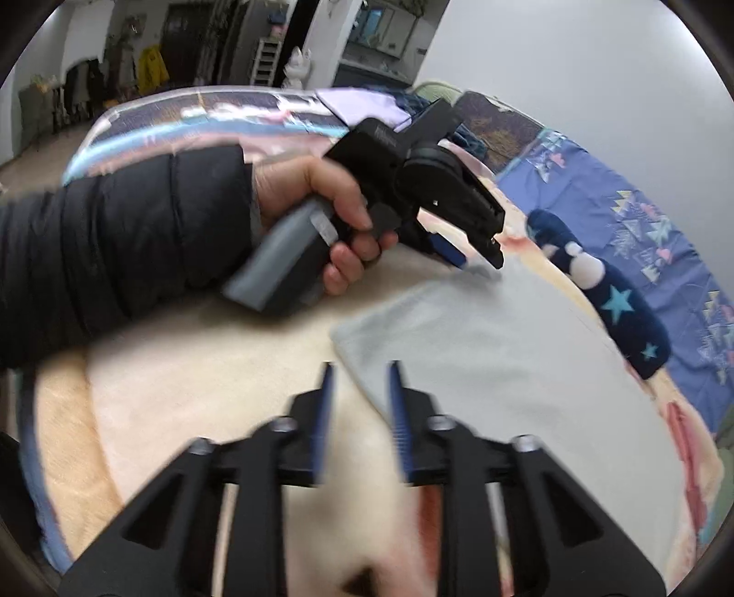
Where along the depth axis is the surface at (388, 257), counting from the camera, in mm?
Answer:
Around 236 millimetres.
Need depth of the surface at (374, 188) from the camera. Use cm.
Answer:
Maybe 17.2 centimetres.
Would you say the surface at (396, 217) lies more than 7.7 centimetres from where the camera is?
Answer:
Yes
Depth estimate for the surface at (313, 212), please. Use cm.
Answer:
About 15.4 centimetres.
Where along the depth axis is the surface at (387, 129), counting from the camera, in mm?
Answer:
I'd estimate 143 millimetres.
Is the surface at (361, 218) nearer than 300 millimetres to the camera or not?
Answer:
Yes
